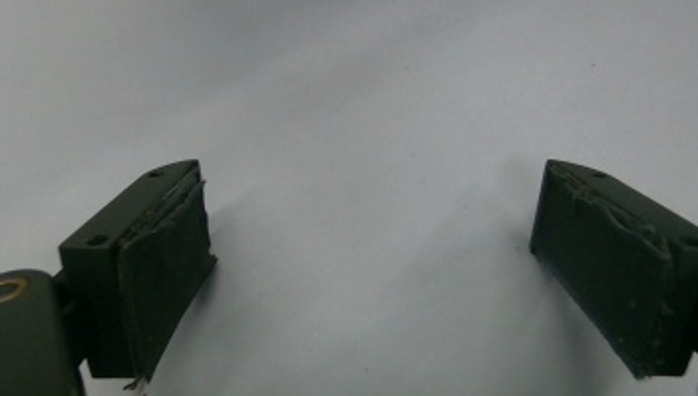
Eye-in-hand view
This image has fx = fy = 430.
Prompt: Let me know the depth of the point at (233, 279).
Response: 10.1 cm

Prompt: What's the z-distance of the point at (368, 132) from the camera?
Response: 11.8 cm

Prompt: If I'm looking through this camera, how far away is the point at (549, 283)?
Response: 10.1 cm

